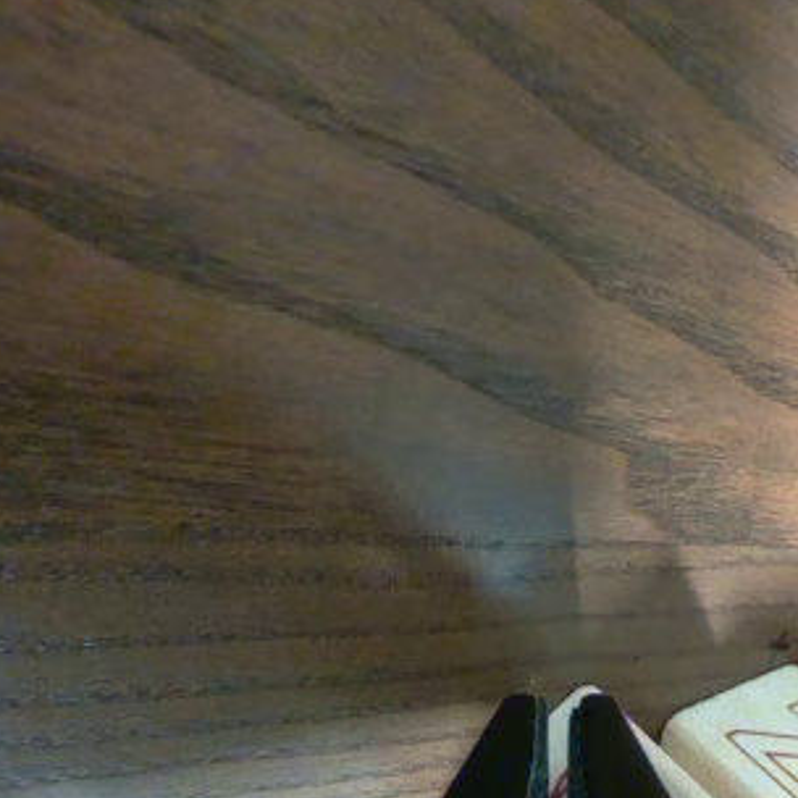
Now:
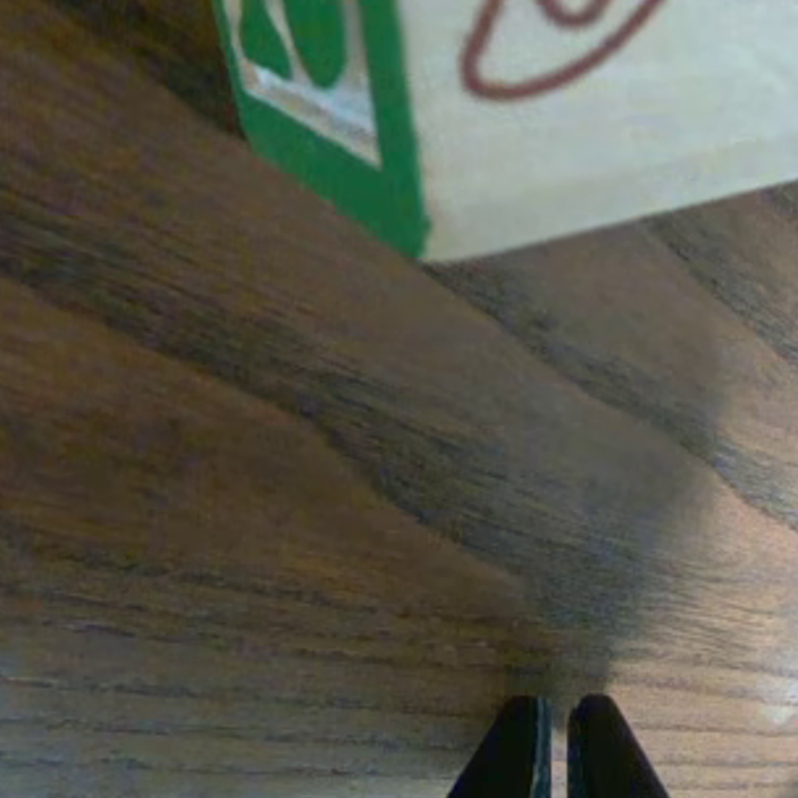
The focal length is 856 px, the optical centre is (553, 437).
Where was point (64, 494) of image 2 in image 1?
out of view
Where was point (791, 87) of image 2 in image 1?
out of view
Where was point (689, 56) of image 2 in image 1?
out of view
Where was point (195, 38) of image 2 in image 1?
out of view
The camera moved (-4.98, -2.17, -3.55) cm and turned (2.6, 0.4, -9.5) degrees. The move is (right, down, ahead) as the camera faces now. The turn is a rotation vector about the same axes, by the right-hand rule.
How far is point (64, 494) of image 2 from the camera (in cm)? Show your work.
Match in image 1: out of view, so can't triangulate
Depth by eye ≈ 6.0 cm
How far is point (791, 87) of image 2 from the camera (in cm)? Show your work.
Match in image 1: out of view, so can't triangulate
Depth by eye ≈ 3.9 cm
